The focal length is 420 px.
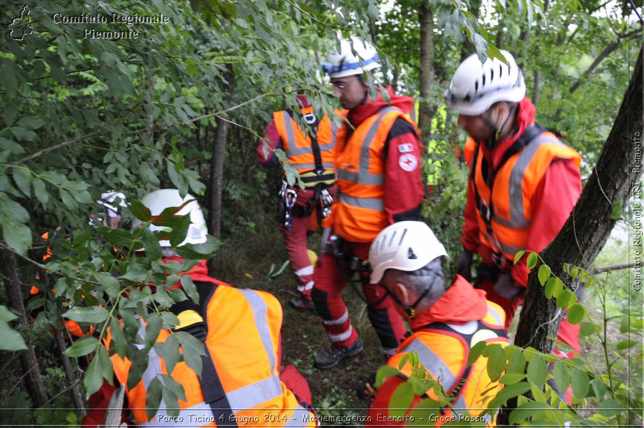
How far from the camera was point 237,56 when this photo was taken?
2.28 m

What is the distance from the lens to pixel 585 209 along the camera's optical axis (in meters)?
1.05

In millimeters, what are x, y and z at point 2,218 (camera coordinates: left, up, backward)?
(688, -10, -906)

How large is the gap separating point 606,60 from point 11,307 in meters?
7.09

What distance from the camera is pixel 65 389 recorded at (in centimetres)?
211

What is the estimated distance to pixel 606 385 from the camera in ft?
3.04

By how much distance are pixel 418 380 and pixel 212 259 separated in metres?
4.17

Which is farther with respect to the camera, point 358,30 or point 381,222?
point 381,222

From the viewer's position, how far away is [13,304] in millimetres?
2047

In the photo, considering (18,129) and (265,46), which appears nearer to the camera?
(18,129)

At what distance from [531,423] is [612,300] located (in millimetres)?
5412

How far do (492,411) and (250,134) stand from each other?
534 centimetres

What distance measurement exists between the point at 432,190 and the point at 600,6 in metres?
3.58

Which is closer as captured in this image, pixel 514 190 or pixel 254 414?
pixel 254 414

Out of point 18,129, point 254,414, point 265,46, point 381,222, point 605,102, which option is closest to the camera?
point 18,129

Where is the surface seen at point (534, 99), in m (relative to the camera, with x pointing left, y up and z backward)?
(-2.65, 1.43, -5.23)

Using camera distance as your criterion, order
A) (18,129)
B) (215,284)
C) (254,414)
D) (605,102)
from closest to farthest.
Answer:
(18,129), (254,414), (215,284), (605,102)

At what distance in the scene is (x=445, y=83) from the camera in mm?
3854

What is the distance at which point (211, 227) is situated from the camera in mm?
4562

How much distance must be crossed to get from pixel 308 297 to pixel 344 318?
1.13 m

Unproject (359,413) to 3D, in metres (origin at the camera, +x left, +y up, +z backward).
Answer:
(-0.27, -1.44, -3.03)

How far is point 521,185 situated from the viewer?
2.08 metres

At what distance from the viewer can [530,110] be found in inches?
88.1
